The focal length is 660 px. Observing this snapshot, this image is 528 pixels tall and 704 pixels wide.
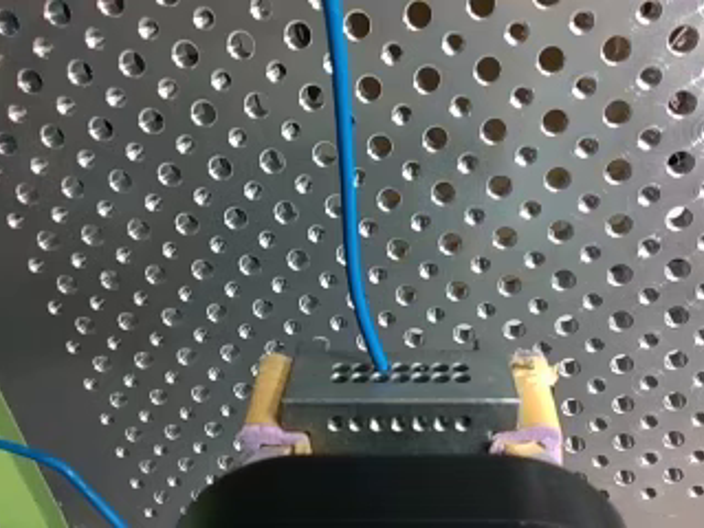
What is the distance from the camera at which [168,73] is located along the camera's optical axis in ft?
0.782

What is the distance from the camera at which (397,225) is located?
24.8cm

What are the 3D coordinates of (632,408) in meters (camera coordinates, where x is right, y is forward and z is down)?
(0.116, 0.268, 0.060)

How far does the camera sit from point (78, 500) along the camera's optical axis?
344mm

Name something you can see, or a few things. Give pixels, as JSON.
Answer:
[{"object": "connector", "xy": [399, 403]}]

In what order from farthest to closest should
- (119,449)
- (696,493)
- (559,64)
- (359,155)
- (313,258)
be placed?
1. (119,449)
2. (696,493)
3. (313,258)
4. (359,155)
5. (559,64)

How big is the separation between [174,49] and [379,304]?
0.390 ft

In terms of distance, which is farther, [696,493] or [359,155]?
[696,493]

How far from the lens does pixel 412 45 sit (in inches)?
8.64

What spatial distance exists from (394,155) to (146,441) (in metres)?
0.184

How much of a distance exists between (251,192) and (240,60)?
0.048 metres

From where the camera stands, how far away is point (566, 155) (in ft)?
0.745

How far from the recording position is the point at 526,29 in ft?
0.695

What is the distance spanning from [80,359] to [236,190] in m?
0.115

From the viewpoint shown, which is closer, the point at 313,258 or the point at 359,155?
the point at 359,155

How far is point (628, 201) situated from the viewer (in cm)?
23.1

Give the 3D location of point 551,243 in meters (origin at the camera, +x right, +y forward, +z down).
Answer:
(0.074, 0.243, -0.008)

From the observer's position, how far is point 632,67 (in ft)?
0.693
